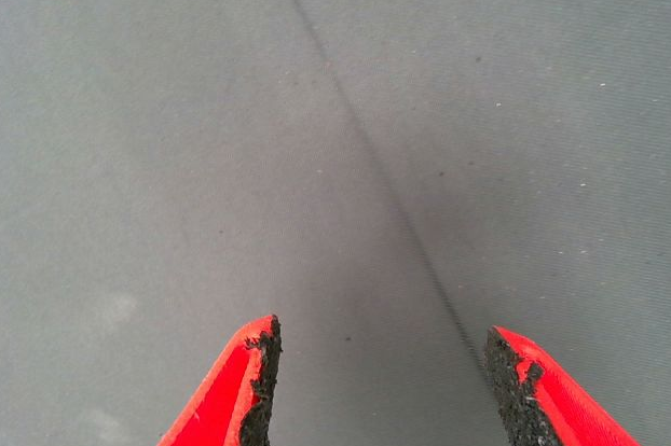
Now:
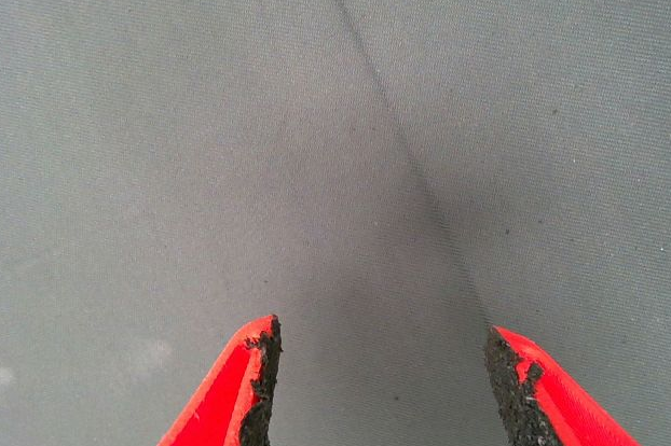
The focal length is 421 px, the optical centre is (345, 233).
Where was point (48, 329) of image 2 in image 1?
[18, 288]
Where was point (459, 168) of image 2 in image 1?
[395, 118]
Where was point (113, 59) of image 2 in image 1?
[72, 26]
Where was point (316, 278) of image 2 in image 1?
[269, 228]
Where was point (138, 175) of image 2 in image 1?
[100, 136]
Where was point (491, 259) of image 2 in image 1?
[429, 202]
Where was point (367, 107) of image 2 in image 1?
[309, 63]
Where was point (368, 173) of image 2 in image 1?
[312, 126]
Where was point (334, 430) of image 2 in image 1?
[292, 374]
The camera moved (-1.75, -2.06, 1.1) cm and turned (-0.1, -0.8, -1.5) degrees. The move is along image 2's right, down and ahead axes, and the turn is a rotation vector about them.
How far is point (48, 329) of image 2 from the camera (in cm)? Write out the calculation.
Same point in image 1: (18, 288)
Lens distortion: small
Corrected for the turn = (18, 288) rotated by (0.1, 0.8, 1.5) degrees = (26, 278)
Parallax in y = 278 - 329 = -51 px
Pixels from centre = 278 - 233 = 45 px
Depth = (focal length · move down - pixels from centre · move ahead) / parallax = (421 · (-2.06) - 45 · 1.1) / (-51) = (-867.26 - 49.5) / (-51) = -916.76 / (-51) = 18.0 cm
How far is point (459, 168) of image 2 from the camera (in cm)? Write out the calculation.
Same point in image 1: (395, 118)
Lens distortion: small
Corrected for the turn = (395, 118) rotated by (0.1, 0.8, 1.5) degrees = (404, 118)
Parallax in x = 404 - 459 = -55 px
Pixels from centre = 404 - 345 = 59 px
Depth = (focal length · move right - pixels from centre · move ahead) / parallax = (421 · (-1.75) - 59 · 1.1) / (-55) = (-736.75 - 64.9) / (-55) = -801.65 / (-55) = 14.6 cm
